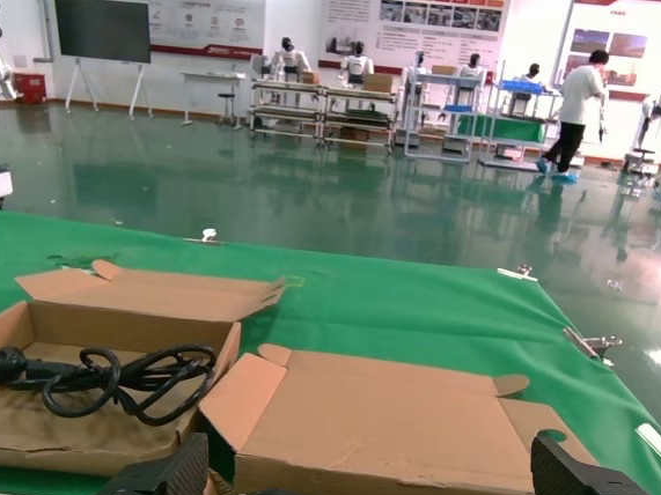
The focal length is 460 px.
- What's the depth to the spot at pixel <522, 157>, in metres? Format: JSON
- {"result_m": 6.01}
- What's the depth to the spot at pixel <205, 112>, in metres? Format: JSON
- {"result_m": 6.59}
- What's the depth to the spot at pixel <176, 102>, in metres? Format: JSON
- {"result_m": 6.55}
- What's the depth to the spot at pixel <540, 52>, in metres? Format: JSON
- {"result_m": 5.92}
- What's the depth to the spot at pixel <291, 85>, in metres? Format: JSON
- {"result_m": 5.98}
- What's the depth to the spot at pixel <164, 89>, in metres? Format: JSON
- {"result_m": 6.50}
- How far into the scene is the spot at pixel <513, 119>, counting from the camera, in metres? Format: JSON
- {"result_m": 5.54}
- Compute the norm of the vector from the spot at pixel <164, 89> to the spot at pixel <176, 102>. In metres, please. Format: JSON
- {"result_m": 0.23}
